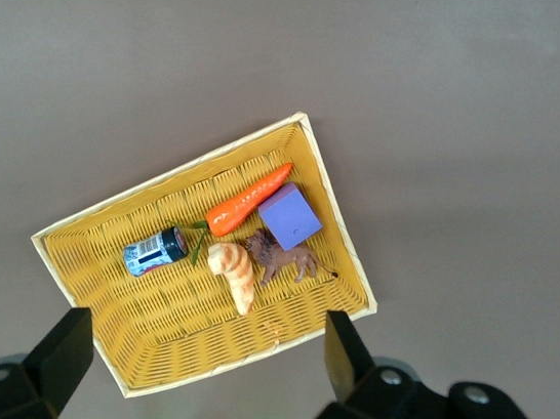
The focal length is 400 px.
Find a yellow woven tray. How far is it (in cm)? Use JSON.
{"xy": [169, 329], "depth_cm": 61.2}
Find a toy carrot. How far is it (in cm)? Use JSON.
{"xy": [231, 213], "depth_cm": 53.5}
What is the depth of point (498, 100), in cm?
53.5
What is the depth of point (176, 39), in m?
0.522
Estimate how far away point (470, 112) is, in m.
0.538
